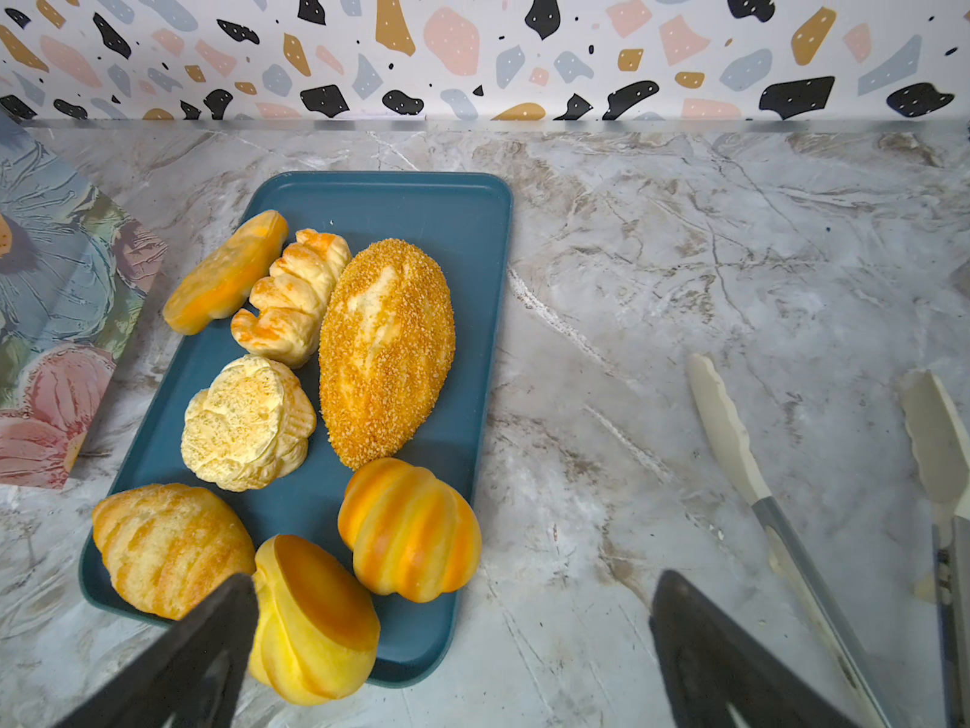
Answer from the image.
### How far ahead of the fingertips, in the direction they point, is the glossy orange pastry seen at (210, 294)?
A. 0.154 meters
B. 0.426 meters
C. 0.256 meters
C

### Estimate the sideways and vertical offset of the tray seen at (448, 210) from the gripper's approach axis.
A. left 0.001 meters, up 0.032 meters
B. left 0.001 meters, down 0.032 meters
A

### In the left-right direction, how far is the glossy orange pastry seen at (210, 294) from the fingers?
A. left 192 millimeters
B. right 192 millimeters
A

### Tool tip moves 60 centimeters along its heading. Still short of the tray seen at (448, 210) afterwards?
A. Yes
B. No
B

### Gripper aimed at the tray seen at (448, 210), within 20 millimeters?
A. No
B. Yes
A

